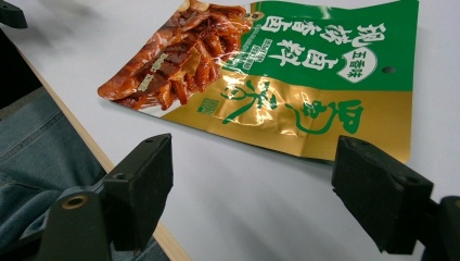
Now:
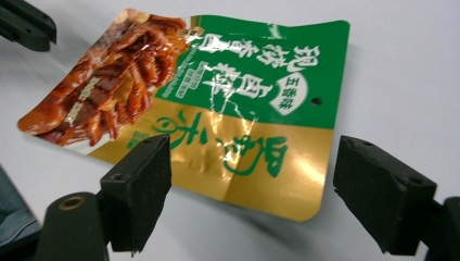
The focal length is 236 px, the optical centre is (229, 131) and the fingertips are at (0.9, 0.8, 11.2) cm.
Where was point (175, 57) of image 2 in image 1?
[238, 35]
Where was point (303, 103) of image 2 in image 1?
[373, 72]
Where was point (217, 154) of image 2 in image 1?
[288, 117]
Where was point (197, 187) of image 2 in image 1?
[273, 145]
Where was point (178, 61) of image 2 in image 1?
[242, 39]
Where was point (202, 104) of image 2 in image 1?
[269, 74]
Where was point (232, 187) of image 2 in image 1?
[308, 144]
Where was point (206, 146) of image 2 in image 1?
[277, 110]
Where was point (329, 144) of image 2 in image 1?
[409, 104]
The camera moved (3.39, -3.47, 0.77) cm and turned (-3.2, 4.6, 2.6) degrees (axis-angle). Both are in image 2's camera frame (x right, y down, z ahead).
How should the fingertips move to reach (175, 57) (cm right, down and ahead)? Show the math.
Match in image 1: (238, 35)
Lens distortion: small
With the camera's turn undone = (238, 35) rotated by (3.2, -4.6, -2.6) degrees = (214, 19)
Shift in x = 214 - 175 = 39 px
Pixels from centre = 214 - 229 = -15 px
Depth = (focal length * move right - pixels from centre * move ahead) / shift = (236 * 3.39 - (-15) * 0.77) / 39 = (800.04 - (-11.55)) / 39 = 811.59 / 39 = 20.8 cm
Right of the camera = (x - centre x) * depth / focal length = (175 - 229) * 20.8 / 236 = -4.8 cm
Down from the camera = (y - centre y) * depth / focal length = (57 - 131) * 20.8 / 236 = -6.5 cm
Offset = (right, down, depth) - fingertips = (-4.8, -6.5, 20.8) - (0.9, 0.8, 11.2) = (-5.7, -7.3, 9.6) cm
If I closed now, would that point be between the fingertips? no
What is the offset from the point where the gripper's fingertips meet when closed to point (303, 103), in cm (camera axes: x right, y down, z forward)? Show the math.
Match in image 1: (373, 72)
Lens distortion: small
With the camera's turn undone = (373, 72) rotated by (3.2, -4.6, -2.6) degrees = (347, 55)
Shift in y = 55 - 103 = -48 px
Pixels from centre = 55 - 131 = -76 px
Depth = (focal length * move down - pixels from centre * move ahead) / shift = (236 * (-3.47) - (-76) * 0.77) / (-48) = (-818.92 - (-58.52)) / (-48) = -760.4 / (-48) = 15.8 cm
Right of the camera = (x - centre x) * depth / focal length = (303 - 229) * 15.8 / 236 = 5.0 cm
Down from the camera = (y - centre y) * depth / focal length = (103 - 131) * 15.8 / 236 = -1.9 cm
Offset = (right, down, depth) - fingertips = (5.0, -1.9, 15.8) - (0.9, 0.8, 11.2) = (4.1, -2.7, 4.6) cm
If I closed now, would that point be between the fingertips? no
